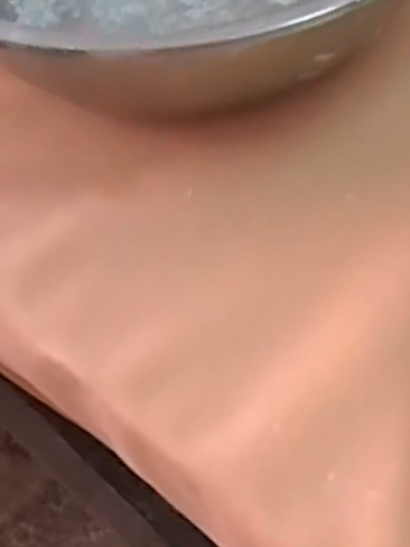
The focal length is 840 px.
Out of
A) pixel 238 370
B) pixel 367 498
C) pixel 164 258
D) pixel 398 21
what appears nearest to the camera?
pixel 367 498

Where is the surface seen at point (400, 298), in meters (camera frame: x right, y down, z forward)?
(0.088, 0.011, 0.377)

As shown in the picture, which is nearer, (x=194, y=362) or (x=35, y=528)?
(x=194, y=362)

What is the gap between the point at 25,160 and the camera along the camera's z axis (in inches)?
18.29

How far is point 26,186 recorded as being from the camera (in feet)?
1.499

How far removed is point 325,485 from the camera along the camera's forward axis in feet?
1.104

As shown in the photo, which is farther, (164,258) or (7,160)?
(7,160)

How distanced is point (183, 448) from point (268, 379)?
47 mm

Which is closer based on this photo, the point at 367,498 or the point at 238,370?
the point at 367,498

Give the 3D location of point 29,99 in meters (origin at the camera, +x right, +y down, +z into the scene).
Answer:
(-0.100, -0.100, 0.480)

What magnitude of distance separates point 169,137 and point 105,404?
14.8 cm

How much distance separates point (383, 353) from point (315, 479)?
0.063m

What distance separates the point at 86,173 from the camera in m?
0.452

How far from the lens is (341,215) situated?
40.4 centimetres

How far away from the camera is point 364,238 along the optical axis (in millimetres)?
395

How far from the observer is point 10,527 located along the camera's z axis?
1.092 metres

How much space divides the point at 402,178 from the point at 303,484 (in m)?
0.163

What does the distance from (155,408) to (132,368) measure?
22 mm

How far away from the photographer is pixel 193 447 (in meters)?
0.363

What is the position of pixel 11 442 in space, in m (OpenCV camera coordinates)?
(-0.256, 0.223, 1.136)

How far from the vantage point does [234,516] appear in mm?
349

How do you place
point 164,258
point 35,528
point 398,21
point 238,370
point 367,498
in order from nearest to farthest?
point 367,498
point 238,370
point 164,258
point 398,21
point 35,528

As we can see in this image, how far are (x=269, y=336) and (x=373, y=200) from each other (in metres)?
0.089
